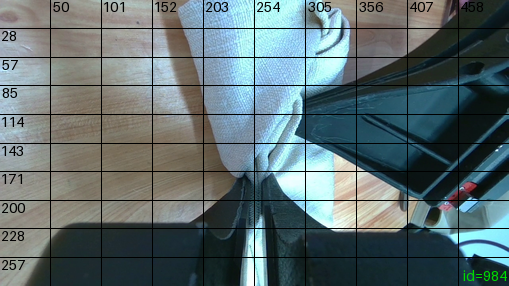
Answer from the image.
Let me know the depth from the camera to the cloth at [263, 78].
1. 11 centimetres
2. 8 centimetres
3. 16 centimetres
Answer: 1. 11 centimetres
